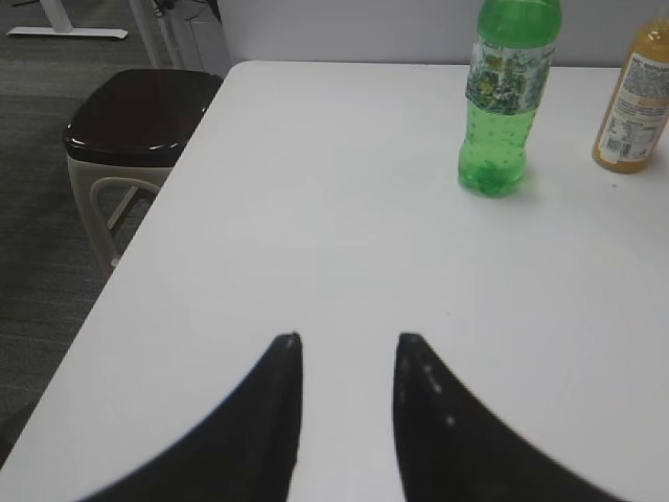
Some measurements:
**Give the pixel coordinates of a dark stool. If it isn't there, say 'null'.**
<136, 126>

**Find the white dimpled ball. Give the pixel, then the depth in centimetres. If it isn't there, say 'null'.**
null

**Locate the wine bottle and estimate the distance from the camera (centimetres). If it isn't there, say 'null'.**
null

